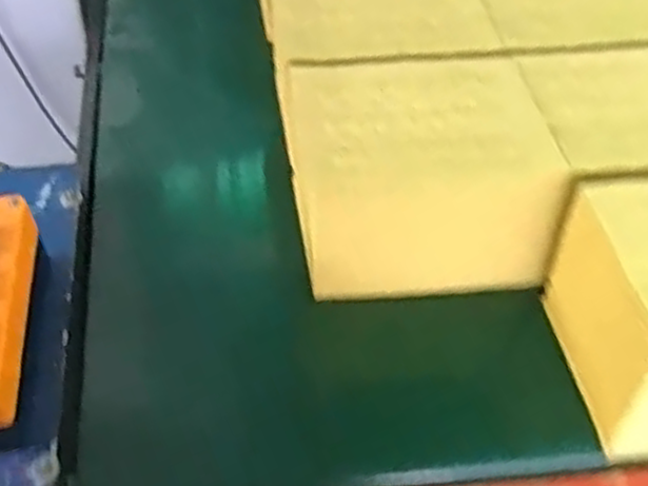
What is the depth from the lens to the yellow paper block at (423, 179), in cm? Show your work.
Edges: (292, 179), (569, 179)
Actual span across the view ~ 19.8 cm
Apparent span = 569 - 292 = 277 px
Focal length ~ 790 px
Distance = focal length * actual span / apparent span = 790 * 19.8 / 277 = 56.5 cm
